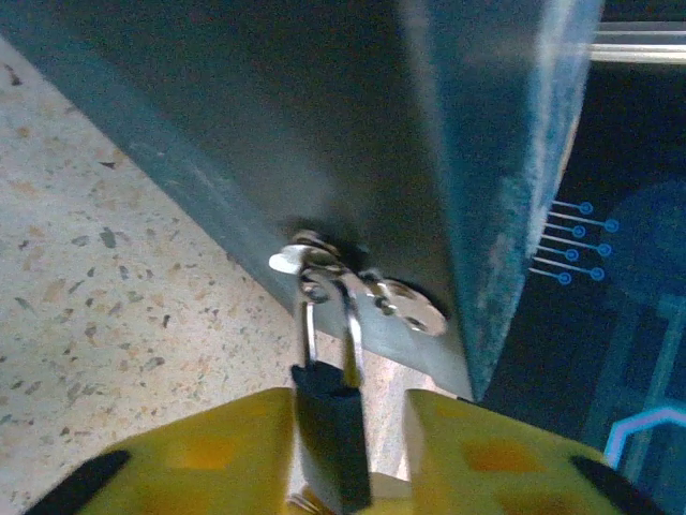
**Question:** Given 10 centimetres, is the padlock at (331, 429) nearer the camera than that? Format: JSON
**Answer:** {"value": true}

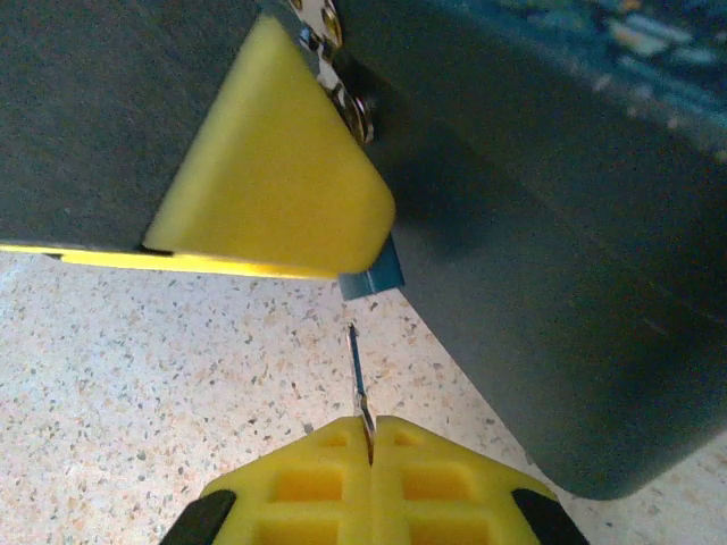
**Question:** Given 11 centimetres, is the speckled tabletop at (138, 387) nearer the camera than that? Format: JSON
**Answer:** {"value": false}

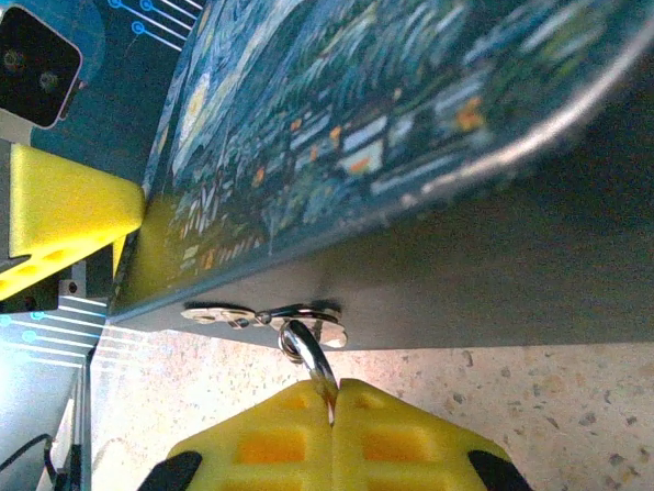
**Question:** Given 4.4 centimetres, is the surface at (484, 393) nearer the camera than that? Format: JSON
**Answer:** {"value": false}

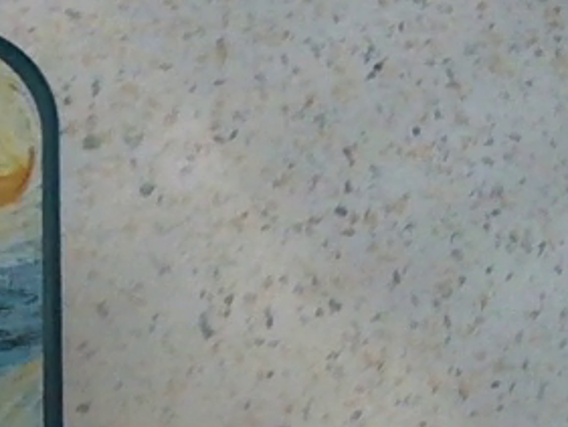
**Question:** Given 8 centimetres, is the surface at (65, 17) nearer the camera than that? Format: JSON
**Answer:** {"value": false}

